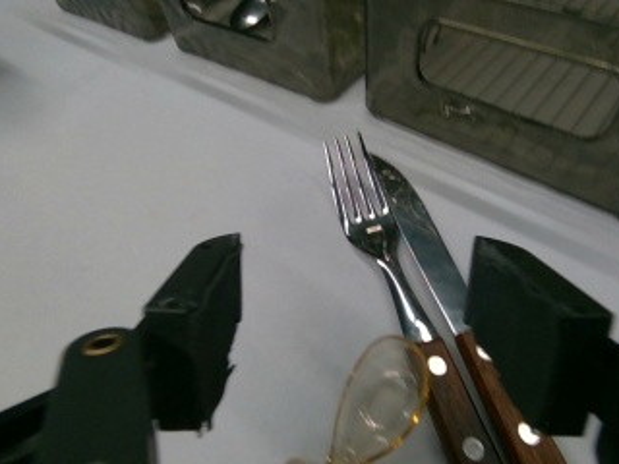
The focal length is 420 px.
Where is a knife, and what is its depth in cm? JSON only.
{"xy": [420, 240], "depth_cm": 18.0}
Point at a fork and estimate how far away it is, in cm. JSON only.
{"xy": [358, 198], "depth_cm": 20.2}
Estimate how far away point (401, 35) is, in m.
0.190
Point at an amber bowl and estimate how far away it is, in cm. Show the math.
Pixel: (382, 397)
Edge pixels: (341, 397), (405, 440)
Span in pixels = √((405 - 341)² + (440 - 397)²) = 77 px
True span ≈ 2.5 cm
Distance from the camera = focal length · true span / span in pixels = 420 · 2.5 / 77 = 13.6 cm
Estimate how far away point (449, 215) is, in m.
0.189
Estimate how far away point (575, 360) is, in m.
0.067
